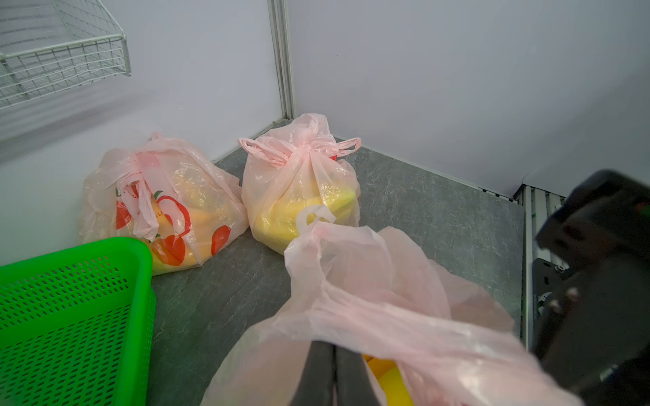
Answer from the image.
**I'm aiming for the pink plastic bag near <159, 196>: left or right from here?**
left

**Please report the distance between the fingertips and the green basket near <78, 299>. I need it in centimetres. Digits only.**
44.1

**Compared with the jaws, is the bag handle near <344, 142> on the left or the right?**
right

**How far in front of the tool tip does the bag handle near <344, 142> sit along the approach axis, ignoring sideways offset (centimetres)? Digits only.**
41.6

